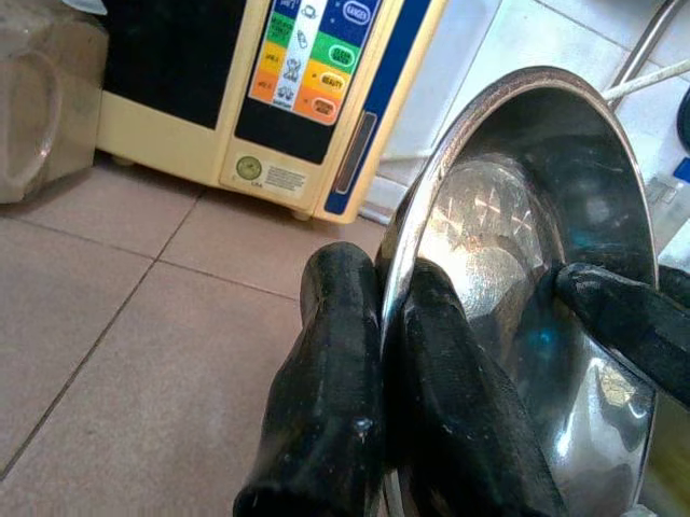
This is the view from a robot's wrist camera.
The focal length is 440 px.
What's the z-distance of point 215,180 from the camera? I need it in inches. 13.5
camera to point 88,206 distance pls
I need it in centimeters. 29.4
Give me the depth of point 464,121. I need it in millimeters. 90
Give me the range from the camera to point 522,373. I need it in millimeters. 176
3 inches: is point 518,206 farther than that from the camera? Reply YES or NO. YES
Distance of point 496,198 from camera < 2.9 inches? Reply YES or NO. NO
